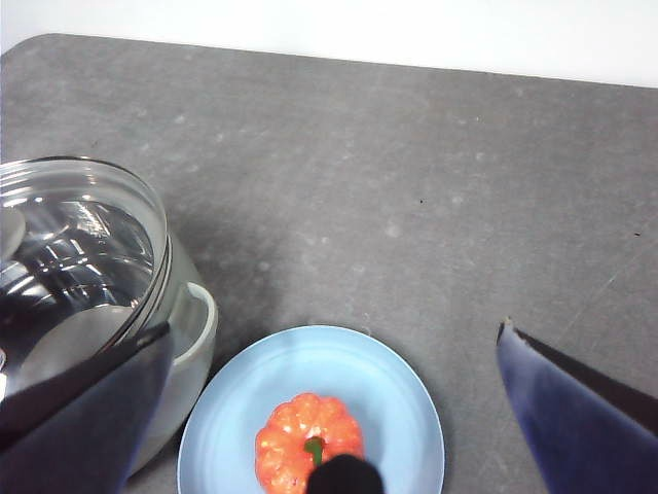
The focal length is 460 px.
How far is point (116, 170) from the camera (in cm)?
38.4
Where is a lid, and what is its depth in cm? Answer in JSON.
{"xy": [72, 248], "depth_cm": 41.9}
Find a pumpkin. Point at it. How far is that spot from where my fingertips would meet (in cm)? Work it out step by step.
Where the fingertips would meet: pixel (336, 335), depth ≈ 13.4 cm
Pumpkin: pixel (299, 437), depth ≈ 32.2 cm
Forward = object depth − fingertip depth = 32.2 − 13.4 = 18.8 cm
Right of the fingertips ≈ -2.6 cm
Down from the fingertips ≈ 10.7 cm
Distance = √(forward² + right² + down²) = √(18.8² + (-2.6)² + 10.7²) = 21.8 cm
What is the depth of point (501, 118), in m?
0.623
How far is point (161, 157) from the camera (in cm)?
61.4
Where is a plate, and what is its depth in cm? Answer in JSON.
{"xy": [391, 402], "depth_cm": 38.6}
